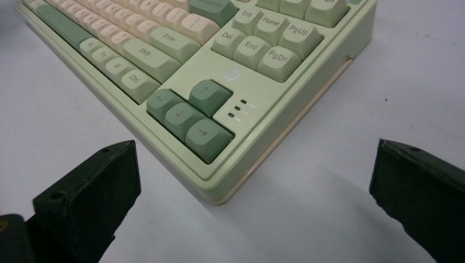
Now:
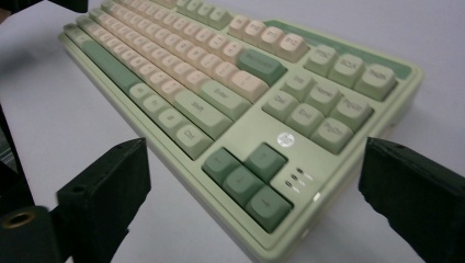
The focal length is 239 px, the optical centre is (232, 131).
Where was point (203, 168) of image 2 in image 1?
[147, 110]
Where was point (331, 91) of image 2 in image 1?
[279, 20]
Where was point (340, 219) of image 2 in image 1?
[291, 152]
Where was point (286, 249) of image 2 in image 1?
[226, 178]
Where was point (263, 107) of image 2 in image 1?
[212, 47]
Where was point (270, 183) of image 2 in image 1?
[212, 117]
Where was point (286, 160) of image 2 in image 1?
[231, 93]
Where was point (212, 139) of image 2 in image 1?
[158, 82]
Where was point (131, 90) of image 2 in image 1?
[80, 45]
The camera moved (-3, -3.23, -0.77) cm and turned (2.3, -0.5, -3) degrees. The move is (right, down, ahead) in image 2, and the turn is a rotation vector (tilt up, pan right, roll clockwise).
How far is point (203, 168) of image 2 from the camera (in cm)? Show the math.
In image 1: (147, 110)
Lens distortion: small
Corrected for the turn = (147, 110) rotated by (-2.3, 0.5, 3) degrees = (151, 115)
Shift in y = 115 − 168 = -53 px
Pixels from centre = 115 − 131 = -16 px
Depth = (focal length × move down − pixels from centre × move ahead) ÷ shift = (239 × (-3.23) − (-16) × (-0.77)) ÷ (-53) = (-771.97 − 12.32) ÷ (-53) = -784.29 ÷ (-53) = 14.8 cm
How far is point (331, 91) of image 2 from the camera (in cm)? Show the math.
In image 1: (279, 20)
Lens distortion: small
Corrected for the turn = (279, 20) rotated by (-2.3, 0.5, 3) degrees = (286, 34)
Shift in y = 34 − 91 = -57 px
Pixels from centre = 34 − 131 = -97 px
Depth = (focal length × move down − pixels from centre × move ahead) ÷ shift = (239 × (-3.23) − (-97) × (-0.77)) ÷ (-57) = (-771.97 − 74.69) ÷ (-57) = -846.66 ÷ (-57) = 14.9 cm
